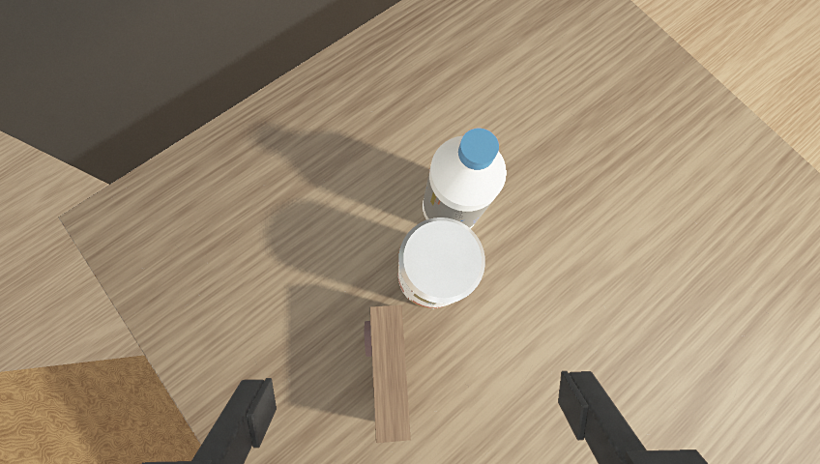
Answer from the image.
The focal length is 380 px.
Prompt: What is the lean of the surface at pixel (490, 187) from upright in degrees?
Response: Roughly 34 deg.

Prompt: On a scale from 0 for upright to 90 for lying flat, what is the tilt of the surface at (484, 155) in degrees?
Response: Roughly 90 deg.

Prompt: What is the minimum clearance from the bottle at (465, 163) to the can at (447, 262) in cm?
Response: Roughly 1.3 cm.

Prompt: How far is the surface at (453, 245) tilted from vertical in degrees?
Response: Roughly 90 deg.

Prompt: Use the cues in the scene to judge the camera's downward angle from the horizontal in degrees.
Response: Roughly 76 deg.

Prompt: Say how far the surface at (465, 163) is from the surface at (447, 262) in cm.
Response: Roughly 8.3 cm.

